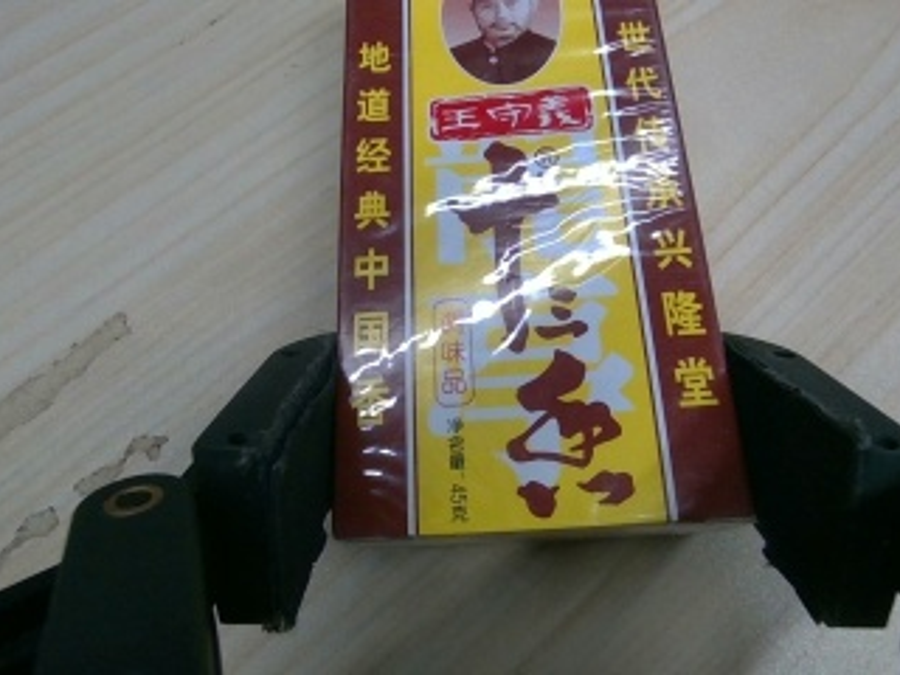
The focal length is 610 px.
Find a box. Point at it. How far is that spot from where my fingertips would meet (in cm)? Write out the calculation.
Where the fingertips would meet: pixel (527, 378), depth ≈ 11.4 cm
Box: pixel (538, 420), depth ≈ 8.0 cm
Forward = object depth − fingertip depth = 8.0 − 11.4 = -3.4 cm
Right of the fingertips ≈ -0.1 cm
Down from the fingertips ≈ 0.3 cm
Total distance = √(forward² + right² + down²) = √((-3.4)² + (-0.1)² + 0.3²) = 3.4 cm
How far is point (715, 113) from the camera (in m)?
0.134
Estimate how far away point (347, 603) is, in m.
0.108
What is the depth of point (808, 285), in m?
0.120
